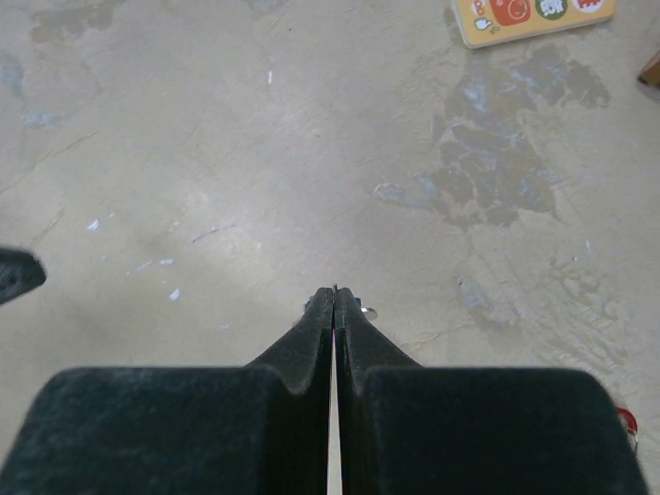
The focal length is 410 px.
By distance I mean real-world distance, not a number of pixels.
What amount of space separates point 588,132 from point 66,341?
1.186 ft

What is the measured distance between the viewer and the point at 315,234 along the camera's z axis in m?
0.26

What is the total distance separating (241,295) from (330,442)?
0.551 ft

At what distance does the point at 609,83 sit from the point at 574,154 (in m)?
0.06

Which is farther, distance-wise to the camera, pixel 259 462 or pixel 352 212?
pixel 352 212

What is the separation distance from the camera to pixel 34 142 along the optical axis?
10.59 inches

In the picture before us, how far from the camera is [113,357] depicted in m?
0.25

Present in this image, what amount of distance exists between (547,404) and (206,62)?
30.2cm

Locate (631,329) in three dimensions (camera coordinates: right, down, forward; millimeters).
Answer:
(181, 47, 246)

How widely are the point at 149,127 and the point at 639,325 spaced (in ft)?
1.11

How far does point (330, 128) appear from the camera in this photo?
0.878ft

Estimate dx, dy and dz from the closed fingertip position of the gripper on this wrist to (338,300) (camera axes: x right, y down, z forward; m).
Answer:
(0.002, -0.001, -0.022)

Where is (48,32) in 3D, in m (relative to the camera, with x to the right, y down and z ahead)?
(-0.202, -0.154, 0.281)

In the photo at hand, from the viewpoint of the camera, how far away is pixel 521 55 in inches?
10.76

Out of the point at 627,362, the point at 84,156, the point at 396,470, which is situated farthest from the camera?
the point at 84,156

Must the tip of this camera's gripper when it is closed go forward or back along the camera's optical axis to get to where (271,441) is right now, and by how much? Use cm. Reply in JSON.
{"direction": "back", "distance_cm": 11.2}

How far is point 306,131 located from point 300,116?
1.2 centimetres

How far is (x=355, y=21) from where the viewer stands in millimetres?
279

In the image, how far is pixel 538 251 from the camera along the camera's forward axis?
0.25 m

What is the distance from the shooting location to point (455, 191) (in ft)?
0.85

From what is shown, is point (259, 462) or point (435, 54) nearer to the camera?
point (259, 462)

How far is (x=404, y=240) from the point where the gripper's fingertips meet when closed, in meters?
0.12

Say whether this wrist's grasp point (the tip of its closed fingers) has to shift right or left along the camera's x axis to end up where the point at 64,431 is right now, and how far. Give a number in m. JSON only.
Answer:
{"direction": "left", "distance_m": 0.020}

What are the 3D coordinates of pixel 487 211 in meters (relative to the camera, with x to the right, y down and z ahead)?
(0.096, -0.026, 0.258)

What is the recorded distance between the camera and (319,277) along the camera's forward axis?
25.4cm

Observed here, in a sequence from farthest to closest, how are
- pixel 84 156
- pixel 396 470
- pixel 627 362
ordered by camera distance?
pixel 84 156 > pixel 627 362 > pixel 396 470

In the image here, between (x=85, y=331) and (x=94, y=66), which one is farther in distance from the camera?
(x=94, y=66)
